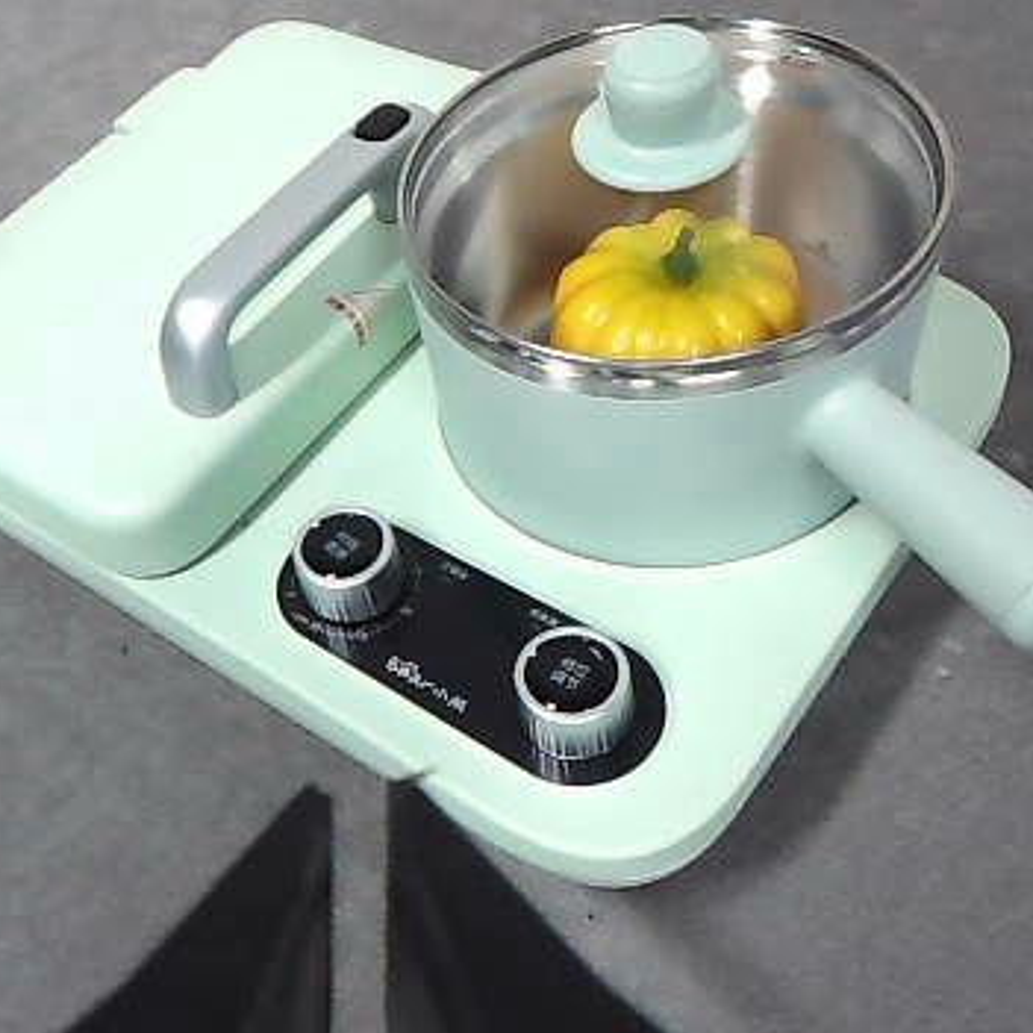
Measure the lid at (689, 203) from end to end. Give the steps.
Actual size ≈ 15.5 cm
Edges: (410, 236), (951, 174)
Size in pixels = √((951 − 410)² + (236 − 174)²) = 545 px
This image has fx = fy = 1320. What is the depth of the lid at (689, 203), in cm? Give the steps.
Depth = focal length × actual size / size in pixels = 1320 × 15.5 / 545 = 37.5 cm
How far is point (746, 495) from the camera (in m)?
0.384
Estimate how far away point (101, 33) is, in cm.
77.1
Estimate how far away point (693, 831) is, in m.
0.361
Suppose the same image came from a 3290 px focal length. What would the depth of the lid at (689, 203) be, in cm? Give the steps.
Depth = focal length × actual size / size in pixels = 3290 × 15.5 / 545 = 93.6 cm
